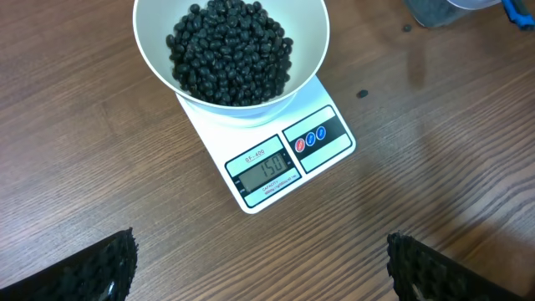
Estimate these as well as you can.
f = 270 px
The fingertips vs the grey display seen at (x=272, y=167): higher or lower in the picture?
lower
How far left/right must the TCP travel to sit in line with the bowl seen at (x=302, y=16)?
right: 3.5 centimeters
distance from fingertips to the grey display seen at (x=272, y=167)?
around 20.0 centimeters
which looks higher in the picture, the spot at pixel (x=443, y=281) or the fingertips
the fingertips
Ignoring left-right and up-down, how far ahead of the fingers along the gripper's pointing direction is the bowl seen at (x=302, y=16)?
around 23.6 centimeters
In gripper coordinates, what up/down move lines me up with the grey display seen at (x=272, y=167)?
down: 7.4 centimeters
